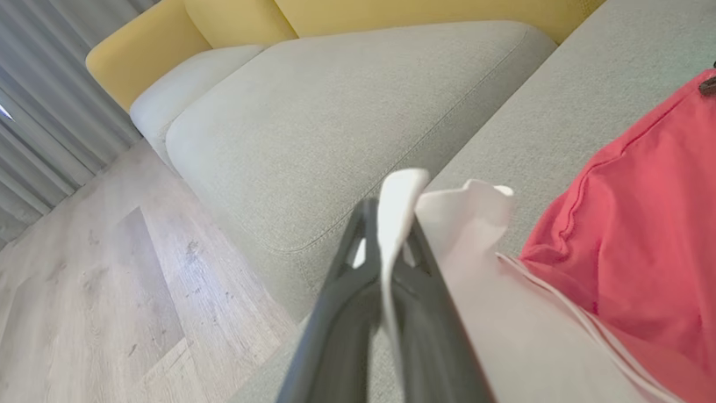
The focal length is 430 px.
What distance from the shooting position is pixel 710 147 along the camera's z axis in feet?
0.837

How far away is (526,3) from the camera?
667mm

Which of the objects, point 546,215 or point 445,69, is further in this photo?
point 445,69

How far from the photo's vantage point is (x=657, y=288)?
0.210 meters

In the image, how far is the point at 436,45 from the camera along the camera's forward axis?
69.7 centimetres

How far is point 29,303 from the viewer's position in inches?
75.80

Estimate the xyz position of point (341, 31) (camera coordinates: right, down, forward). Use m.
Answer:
(-0.046, -0.494, 1.214)

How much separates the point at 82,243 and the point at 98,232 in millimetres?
97

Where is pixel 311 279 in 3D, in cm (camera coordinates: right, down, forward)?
(-5.6, 9.5, 53.2)

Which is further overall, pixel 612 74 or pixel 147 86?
pixel 147 86

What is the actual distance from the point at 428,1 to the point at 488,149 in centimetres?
56.8

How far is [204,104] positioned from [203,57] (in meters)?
0.989

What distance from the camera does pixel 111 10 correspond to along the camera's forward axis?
9.538 feet

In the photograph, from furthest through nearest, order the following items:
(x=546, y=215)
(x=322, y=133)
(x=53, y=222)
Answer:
(x=53, y=222), (x=322, y=133), (x=546, y=215)

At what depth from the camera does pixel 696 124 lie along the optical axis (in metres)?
0.274

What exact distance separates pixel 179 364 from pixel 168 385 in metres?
0.052

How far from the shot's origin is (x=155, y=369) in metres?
1.090

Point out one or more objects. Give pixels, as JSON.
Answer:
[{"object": "white cloth", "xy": [400, 192]}]
